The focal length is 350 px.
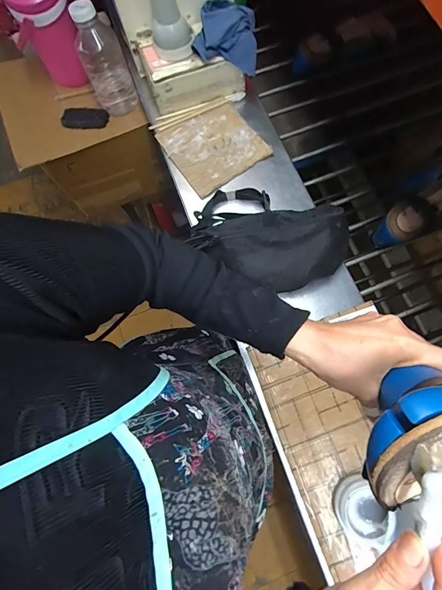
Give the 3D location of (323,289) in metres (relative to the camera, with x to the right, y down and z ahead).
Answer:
(0.189, -0.012, 0.624)

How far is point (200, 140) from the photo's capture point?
706 mm

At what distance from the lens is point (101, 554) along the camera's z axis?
166 millimetres

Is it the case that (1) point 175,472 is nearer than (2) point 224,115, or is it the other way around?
(1) point 175,472

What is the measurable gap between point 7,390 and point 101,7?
1.151 meters

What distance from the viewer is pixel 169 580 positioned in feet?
0.658

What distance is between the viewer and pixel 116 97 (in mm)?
832

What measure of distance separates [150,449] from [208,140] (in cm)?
64.9

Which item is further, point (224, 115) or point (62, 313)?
point (224, 115)

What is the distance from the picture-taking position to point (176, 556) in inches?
8.12

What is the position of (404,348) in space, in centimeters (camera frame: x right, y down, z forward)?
(15.0, 4.3, 27.6)

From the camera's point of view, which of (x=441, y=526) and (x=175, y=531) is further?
(x=441, y=526)

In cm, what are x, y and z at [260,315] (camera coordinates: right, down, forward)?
(3.6, 1.7, 30.7)

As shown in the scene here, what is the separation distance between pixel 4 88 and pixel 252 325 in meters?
0.923

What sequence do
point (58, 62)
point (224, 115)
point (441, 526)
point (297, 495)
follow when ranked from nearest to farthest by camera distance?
point (441, 526) → point (297, 495) → point (224, 115) → point (58, 62)

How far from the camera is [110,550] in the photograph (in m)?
0.171

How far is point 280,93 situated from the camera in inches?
31.17

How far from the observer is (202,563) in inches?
8.21

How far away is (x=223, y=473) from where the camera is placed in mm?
238

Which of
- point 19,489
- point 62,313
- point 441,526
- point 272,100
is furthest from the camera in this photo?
point 272,100

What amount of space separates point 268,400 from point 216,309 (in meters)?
0.300

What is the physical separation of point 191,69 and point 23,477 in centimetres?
72.8

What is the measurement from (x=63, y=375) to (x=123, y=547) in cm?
9.0
